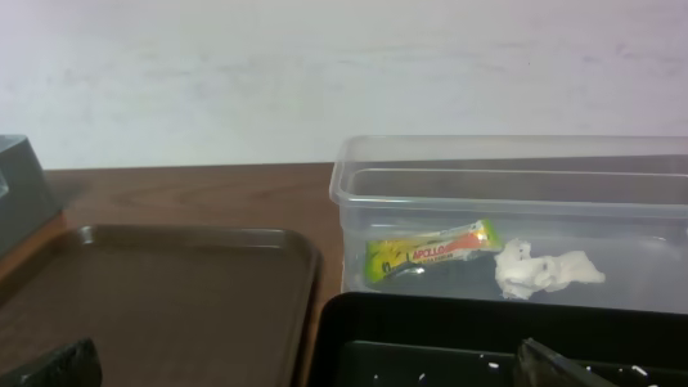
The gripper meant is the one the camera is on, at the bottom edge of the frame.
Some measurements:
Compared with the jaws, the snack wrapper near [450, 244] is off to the right.
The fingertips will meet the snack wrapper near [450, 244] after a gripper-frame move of 0.128 m to the right, 0.095 m down and 0.248 m forward.
